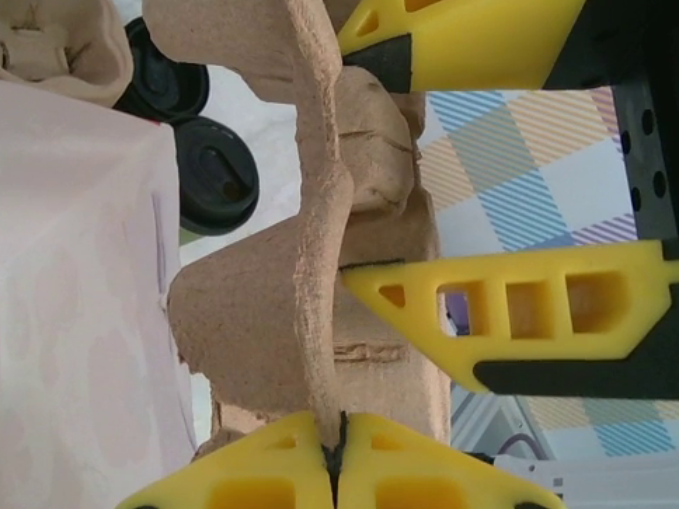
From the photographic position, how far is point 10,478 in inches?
12.76

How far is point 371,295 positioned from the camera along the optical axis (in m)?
0.117

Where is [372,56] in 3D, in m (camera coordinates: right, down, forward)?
(0.007, -0.044, 0.122)

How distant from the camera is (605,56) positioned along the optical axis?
0.437 feet

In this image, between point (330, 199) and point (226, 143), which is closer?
point (330, 199)

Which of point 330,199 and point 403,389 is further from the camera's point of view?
point 403,389

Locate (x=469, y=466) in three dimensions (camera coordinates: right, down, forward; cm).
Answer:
(1.7, 2.7, 7.2)

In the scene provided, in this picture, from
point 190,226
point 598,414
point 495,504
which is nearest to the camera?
point 495,504

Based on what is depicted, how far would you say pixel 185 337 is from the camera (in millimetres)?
110

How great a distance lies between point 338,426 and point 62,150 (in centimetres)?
14.9

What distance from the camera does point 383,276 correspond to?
115 mm

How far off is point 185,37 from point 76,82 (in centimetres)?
29.9

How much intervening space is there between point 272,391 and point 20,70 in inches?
14.95

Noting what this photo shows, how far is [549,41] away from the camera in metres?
0.124

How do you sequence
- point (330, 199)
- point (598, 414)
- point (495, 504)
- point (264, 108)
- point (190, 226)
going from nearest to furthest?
1. point (495, 504)
2. point (330, 199)
3. point (190, 226)
4. point (264, 108)
5. point (598, 414)

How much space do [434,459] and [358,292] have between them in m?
0.050

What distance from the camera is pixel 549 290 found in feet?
0.324

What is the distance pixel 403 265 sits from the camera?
113 mm

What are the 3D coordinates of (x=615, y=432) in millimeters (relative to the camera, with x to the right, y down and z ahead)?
(364, 235, 737)

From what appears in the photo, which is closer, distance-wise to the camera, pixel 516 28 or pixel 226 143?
pixel 516 28

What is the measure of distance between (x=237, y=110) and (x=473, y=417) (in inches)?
18.39

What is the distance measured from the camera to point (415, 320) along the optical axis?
0.363 feet

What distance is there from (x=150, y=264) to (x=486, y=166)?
22.84 inches
